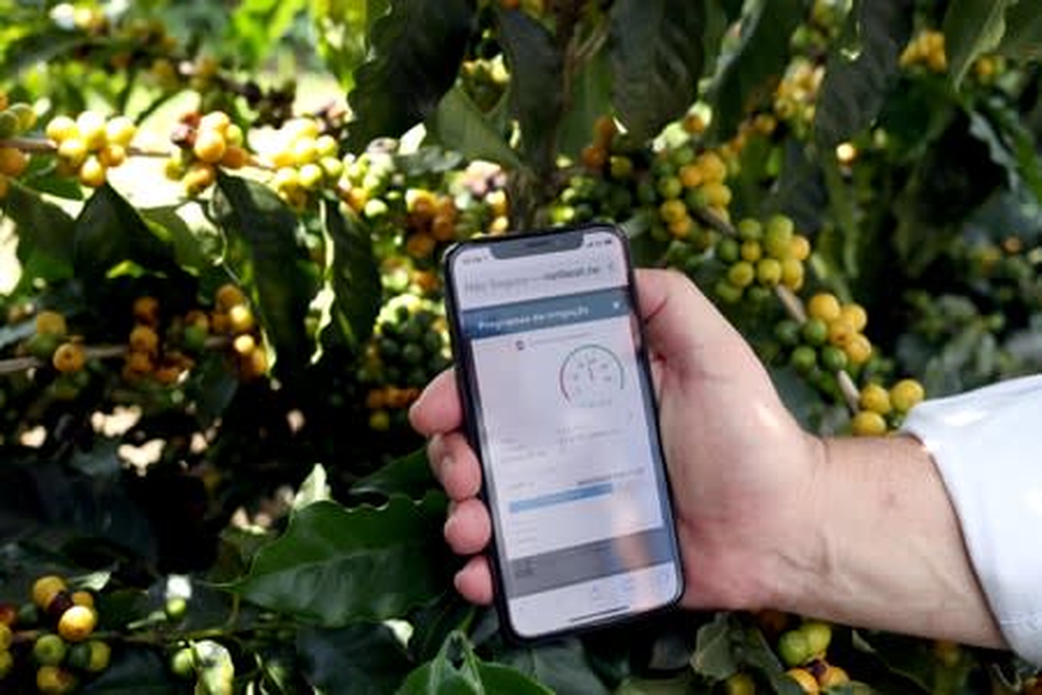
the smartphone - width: 6.9 centimetres
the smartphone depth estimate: 76.3 centimetres
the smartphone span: 14.9 centimetres
